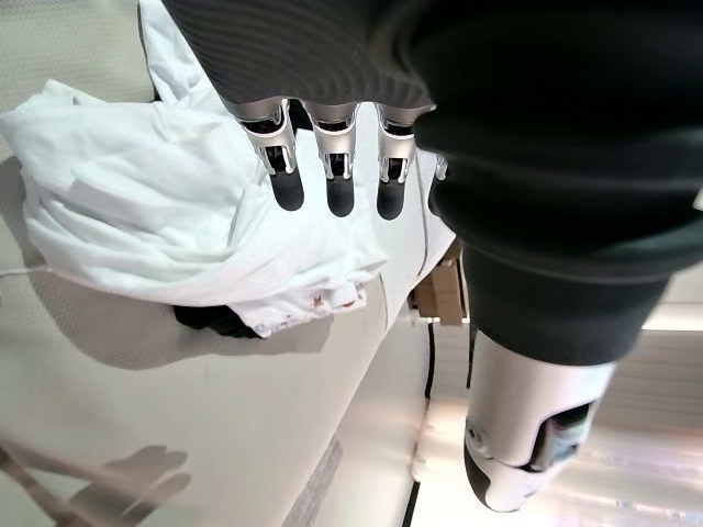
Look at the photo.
[request] How far does pixel column 233, row 181 sit from pixel column 315, row 395? Give it in mm. Answer in a sentence.
[reply] My estimate is 344 mm.
[request] distance camera pixel column 42, row 394
Give it in mm. Answer in a sentence.
[reply] It's roughly 284 mm from the lens.
[request] Who's closer to the camera, pixel column 252, row 109 or pixel column 233, row 181? Answer in a sentence.
[reply] It's pixel column 252, row 109.
[request] Need the farther of pixel column 142, row 366 and pixel column 315, row 395 from the camera. Tell me briefly.
[reply] Pixel column 315, row 395.
[request] Which is further off, pixel column 80, row 426 or pixel column 134, row 184? Answer in a sentence.
[reply] That's pixel column 80, row 426.
[request] How much distance lies between pixel column 80, row 426 and pixel column 252, row 109, point to point? Give it in mm. Tell me briefly.
[reply] Approximately 353 mm.
